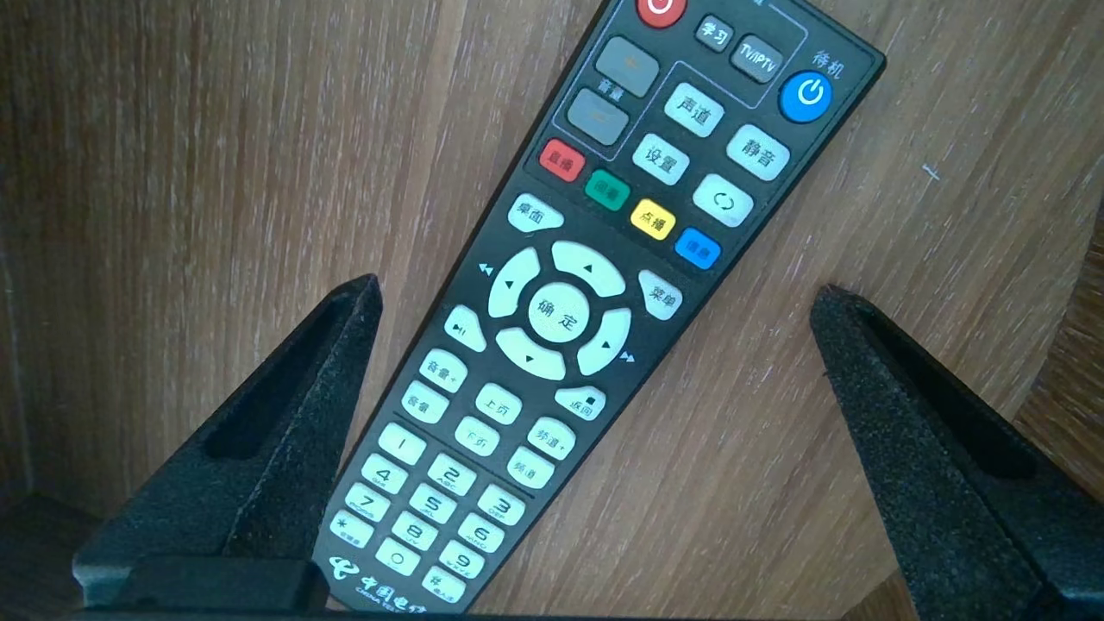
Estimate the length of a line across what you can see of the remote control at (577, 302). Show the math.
Actual size: about 4.8 cm
Endpoints: (479, 227), (658, 363)
Size in the image = sqrt((658 - 479)^2 + (363 - 227)^2) = 225 px
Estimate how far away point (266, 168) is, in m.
0.140
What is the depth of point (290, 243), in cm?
14.6
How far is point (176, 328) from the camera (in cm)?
16.3
